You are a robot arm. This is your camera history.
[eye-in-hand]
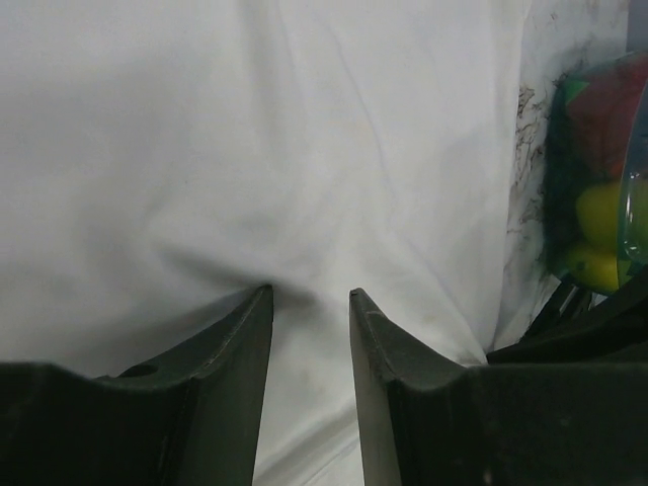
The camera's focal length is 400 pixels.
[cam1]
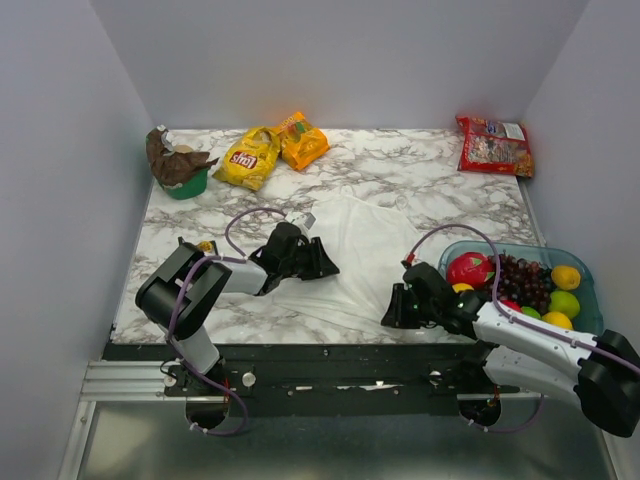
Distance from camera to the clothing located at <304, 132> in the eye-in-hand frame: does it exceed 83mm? yes
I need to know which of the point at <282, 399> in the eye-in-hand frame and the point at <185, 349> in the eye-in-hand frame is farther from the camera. the point at <282, 399> in the eye-in-hand frame
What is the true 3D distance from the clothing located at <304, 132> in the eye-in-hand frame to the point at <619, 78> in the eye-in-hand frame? 282mm
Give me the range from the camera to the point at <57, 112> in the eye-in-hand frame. 99mm
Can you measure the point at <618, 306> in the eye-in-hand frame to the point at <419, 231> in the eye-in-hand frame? 135mm
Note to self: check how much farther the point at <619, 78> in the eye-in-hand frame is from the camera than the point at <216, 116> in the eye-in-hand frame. 167mm
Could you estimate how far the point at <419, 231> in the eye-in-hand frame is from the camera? 217mm
